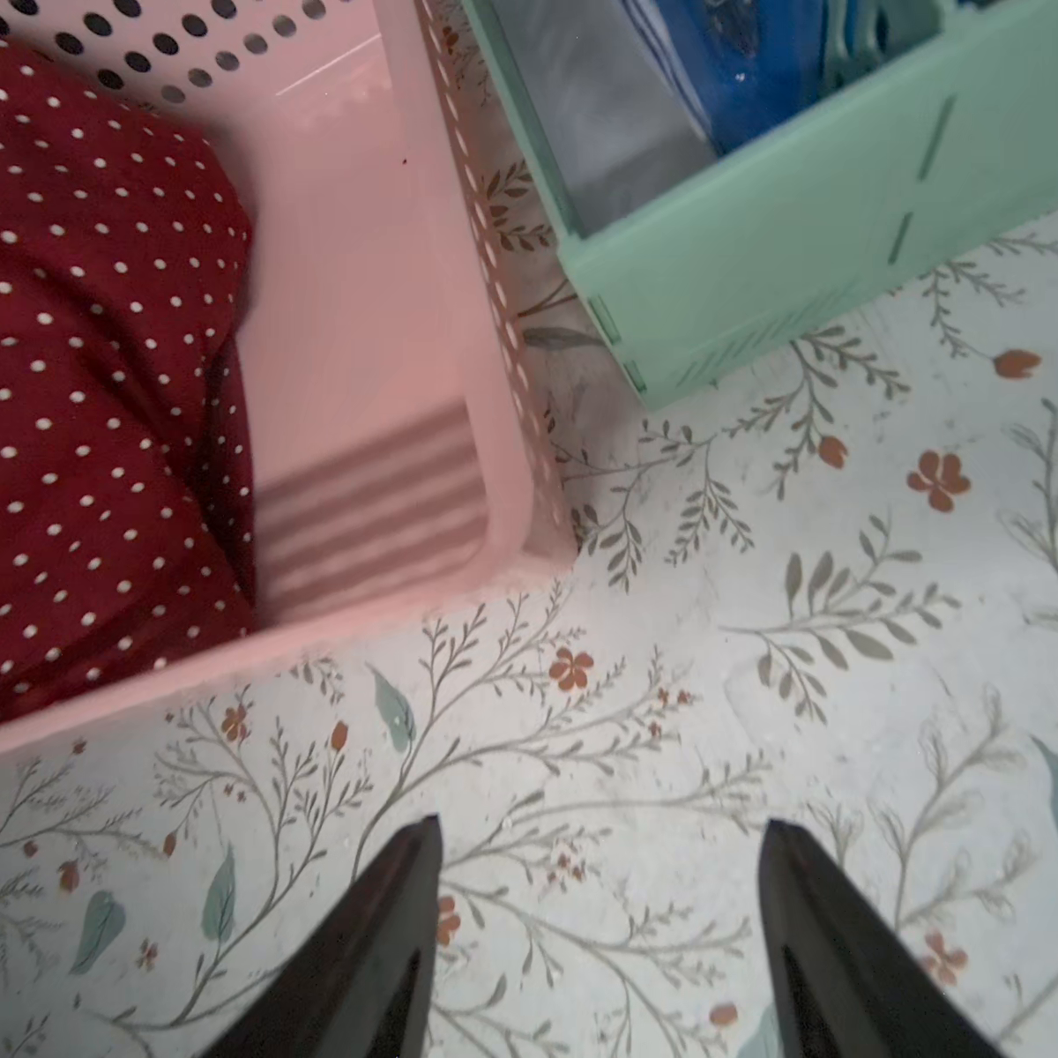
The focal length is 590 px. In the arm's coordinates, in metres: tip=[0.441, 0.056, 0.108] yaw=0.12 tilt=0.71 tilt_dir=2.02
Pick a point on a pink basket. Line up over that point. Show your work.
Pink basket: pixel (406, 472)
Where the gripper would land: (698, 755)
Error right in the picture ≈ -0.109 m
Error up in the picture ≈ 0.093 m
Picture right, in the arm's axes = (cos(yaw), sin(yaw)) = (cos(0.12), sin(0.12)) = (0.993, 0.120)
Picture up, in the arm's axes = (-sin(yaw), cos(yaw)) = (-0.120, 0.993)
Move = error right · picture right + error up · picture up = -0.109 · (0.993, 0.120) + 0.093 · (-0.120, 0.993) = (-0.119, 0.079) m
Target = tip + move = (0.441, 0.056) + (-0.119, 0.079) = (0.322, 0.135) m
Length of the move = √((-0.119)² + 0.079²) = 0.143 m
Lined up before the move (within 0.02 m)? 0.143 ≥ 0.02, so no
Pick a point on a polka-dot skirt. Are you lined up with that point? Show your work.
Polka-dot skirt: pixel (60, 398)
Where the gripper would land: (698, 755)
Error right in the picture ≈ -0.193 m
Error up in the picture ≈ 0.103 m
Picture right, in the arm's axes = (cos(yaw), sin(yaw)) = (cos(0.12), sin(0.12)) = (0.993, 0.120)
Picture up, in the arm's axes = (-sin(yaw), cos(yaw)) = (-0.120, 0.993)
Move = error right · picture right + error up · picture up = -0.193 · (0.993, 0.120) + 0.103 · (-0.120, 0.993) = (-0.204, 0.079) m
Target = tip + move = (0.441, 0.056) + (-0.204, 0.079) = (0.237, 0.135) m
Length of the move = √((-0.204)² + 0.079²) = 0.219 m
Lined up (within 0.02 m)? 0.219 ≥ 0.02, so no
